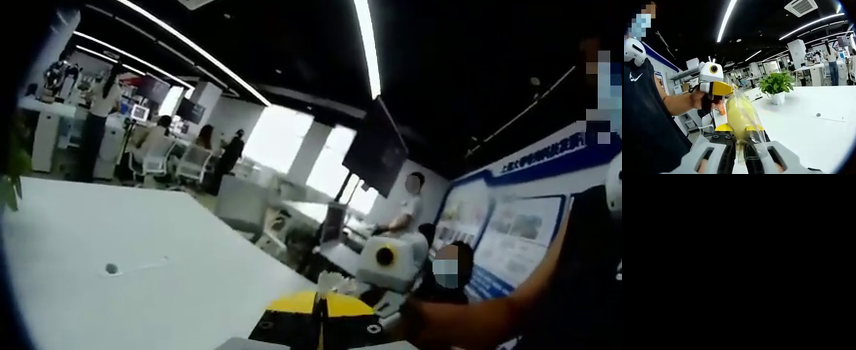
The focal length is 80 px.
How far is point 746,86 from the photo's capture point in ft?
20.326

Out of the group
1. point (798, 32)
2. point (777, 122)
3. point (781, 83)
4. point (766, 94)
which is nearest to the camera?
point (777, 122)

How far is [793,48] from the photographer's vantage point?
4.085m

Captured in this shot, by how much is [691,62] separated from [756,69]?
4.840 m

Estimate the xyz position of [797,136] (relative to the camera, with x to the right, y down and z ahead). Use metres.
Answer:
(0.303, 0.264, 0.284)

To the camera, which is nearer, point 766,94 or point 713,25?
point 766,94

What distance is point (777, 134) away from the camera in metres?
0.380

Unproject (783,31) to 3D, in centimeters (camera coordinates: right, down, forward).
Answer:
(214.0, -273.8, 284.1)

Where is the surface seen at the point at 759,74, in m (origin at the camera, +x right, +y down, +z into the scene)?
(1.480, -0.940, 6.015)

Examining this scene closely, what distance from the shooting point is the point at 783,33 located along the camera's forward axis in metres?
3.069

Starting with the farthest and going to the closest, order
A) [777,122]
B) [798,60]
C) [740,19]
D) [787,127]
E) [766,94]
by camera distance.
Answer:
1. [798,60]
2. [740,19]
3. [766,94]
4. [777,122]
5. [787,127]

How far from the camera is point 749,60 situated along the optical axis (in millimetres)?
6429

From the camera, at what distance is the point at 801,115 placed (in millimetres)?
429

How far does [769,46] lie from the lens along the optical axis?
4.541 m

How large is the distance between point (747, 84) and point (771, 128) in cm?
586.4

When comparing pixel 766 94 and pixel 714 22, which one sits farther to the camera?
pixel 714 22

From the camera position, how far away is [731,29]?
240.3 cm

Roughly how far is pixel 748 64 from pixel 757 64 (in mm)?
809

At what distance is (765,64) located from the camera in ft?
18.858

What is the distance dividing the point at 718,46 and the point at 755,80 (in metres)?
3.804

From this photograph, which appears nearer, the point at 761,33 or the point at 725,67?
the point at 761,33

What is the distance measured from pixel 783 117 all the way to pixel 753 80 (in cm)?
574.2

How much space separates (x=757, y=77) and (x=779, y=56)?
2.489 m
